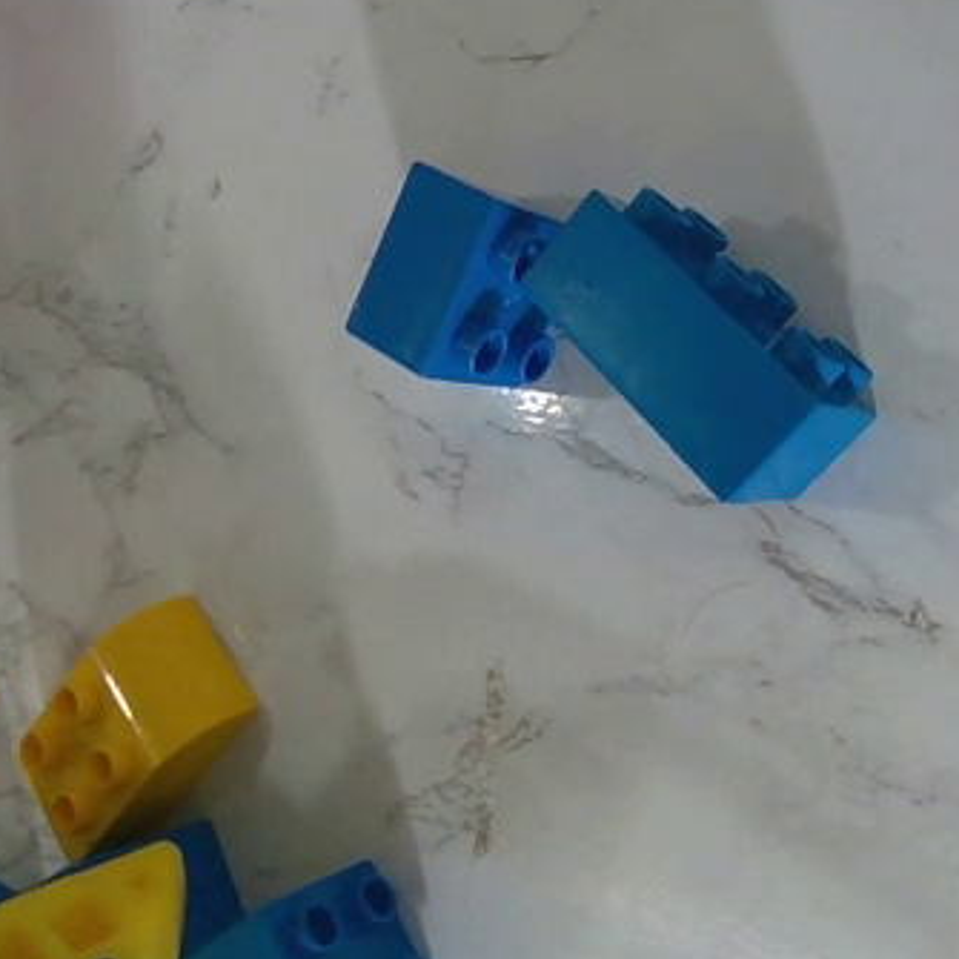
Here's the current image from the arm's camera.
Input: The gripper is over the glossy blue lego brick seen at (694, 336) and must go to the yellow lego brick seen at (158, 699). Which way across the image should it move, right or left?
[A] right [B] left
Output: B
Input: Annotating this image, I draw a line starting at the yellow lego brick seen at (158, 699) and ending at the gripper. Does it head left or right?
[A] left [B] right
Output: B
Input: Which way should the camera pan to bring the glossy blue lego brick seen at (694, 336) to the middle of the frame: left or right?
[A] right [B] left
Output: A
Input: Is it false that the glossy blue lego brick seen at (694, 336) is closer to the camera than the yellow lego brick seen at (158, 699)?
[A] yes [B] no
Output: B
